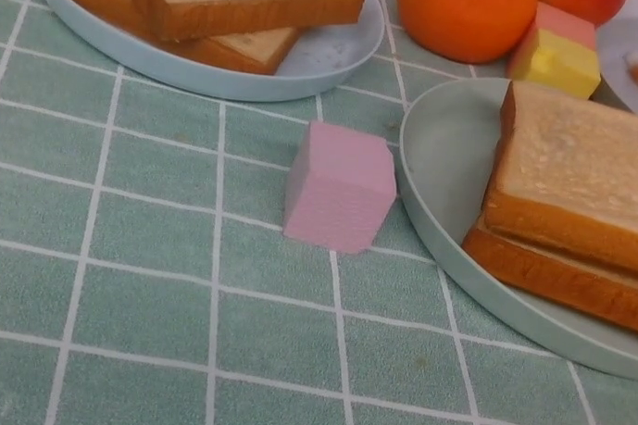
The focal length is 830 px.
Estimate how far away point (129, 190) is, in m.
0.327
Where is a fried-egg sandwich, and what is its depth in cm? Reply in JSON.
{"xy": [631, 187], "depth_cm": 33.1}
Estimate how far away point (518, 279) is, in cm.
32.7
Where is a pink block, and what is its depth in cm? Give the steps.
Position in the image: (340, 187)
Endpoints: (325, 246), (357, 131)
Size in the image = √((357 − 325)² + (246 − 131)²) = 119 px
Real size ≈ 4.6 cm
Distance = focal length × real size ÷ size in the image = 830 × 4.6 ÷ 119 = 32.1 cm
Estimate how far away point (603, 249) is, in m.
0.310
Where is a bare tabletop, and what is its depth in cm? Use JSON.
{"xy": [4, 318], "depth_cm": 26.7}
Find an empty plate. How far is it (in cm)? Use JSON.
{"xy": [437, 159], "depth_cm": 39.4}
